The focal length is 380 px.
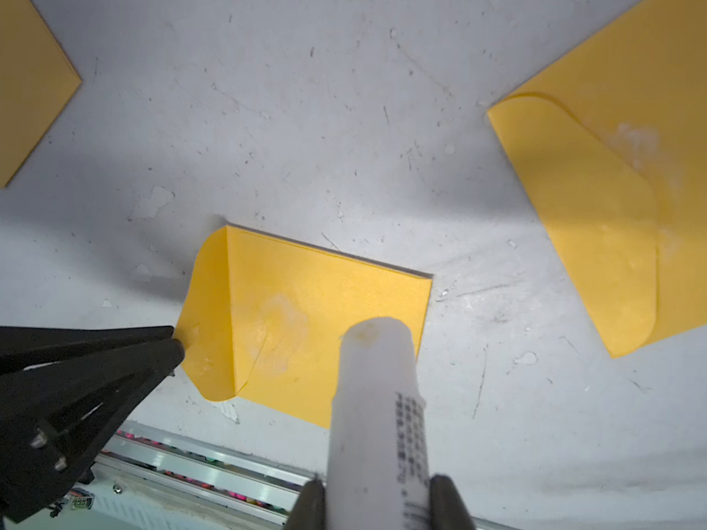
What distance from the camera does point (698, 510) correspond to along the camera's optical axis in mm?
166

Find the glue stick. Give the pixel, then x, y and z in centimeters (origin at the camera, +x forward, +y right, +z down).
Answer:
(380,410), at (8.5, 0.7, 3.1)

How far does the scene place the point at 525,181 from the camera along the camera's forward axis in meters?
0.15

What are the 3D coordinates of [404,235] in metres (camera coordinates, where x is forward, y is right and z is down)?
(0.172, 0.024, -0.012)

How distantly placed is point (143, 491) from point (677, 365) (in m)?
0.40

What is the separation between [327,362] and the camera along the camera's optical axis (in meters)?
0.21

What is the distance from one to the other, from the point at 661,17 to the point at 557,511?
214 millimetres

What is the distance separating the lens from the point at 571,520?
0.633ft

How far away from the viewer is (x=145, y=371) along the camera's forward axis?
185mm

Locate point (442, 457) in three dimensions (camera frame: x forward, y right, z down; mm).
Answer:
(209, 51, 103)

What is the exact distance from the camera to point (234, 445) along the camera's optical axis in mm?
271

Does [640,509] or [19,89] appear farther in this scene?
[19,89]

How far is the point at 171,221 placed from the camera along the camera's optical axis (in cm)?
21.8

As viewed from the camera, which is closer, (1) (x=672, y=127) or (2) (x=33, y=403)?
(1) (x=672, y=127)

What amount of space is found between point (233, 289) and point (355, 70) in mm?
126

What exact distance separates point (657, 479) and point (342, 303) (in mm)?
172

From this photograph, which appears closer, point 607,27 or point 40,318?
point 607,27

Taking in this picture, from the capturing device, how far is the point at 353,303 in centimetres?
19.3
